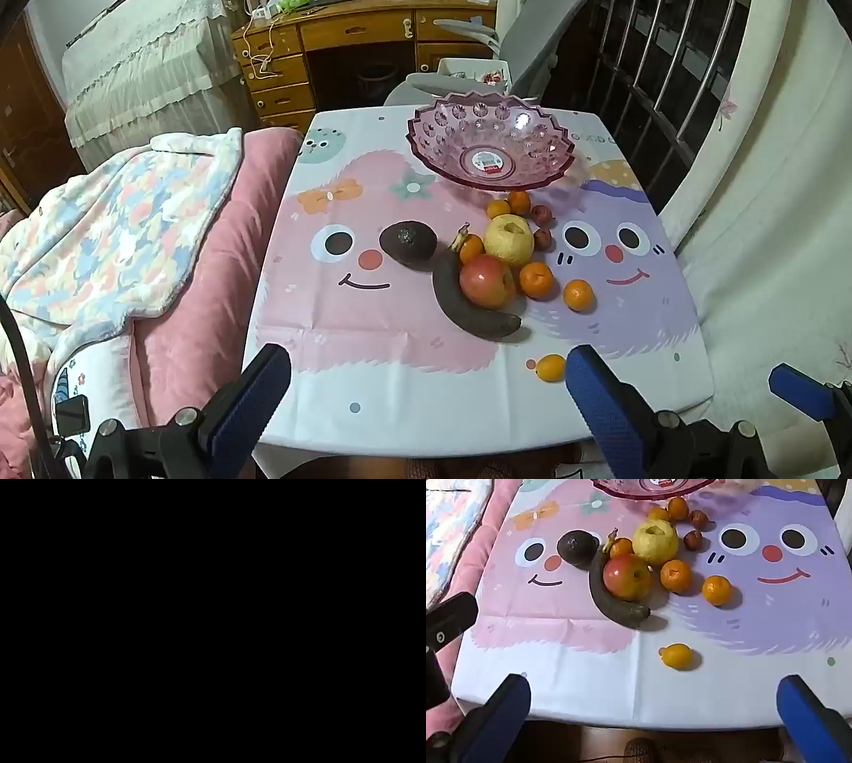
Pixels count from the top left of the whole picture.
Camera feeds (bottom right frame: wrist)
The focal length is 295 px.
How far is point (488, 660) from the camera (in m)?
0.424
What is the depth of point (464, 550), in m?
0.762
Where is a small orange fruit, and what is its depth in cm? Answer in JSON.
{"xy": [677, 656], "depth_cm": 36.3}
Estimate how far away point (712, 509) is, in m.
0.500
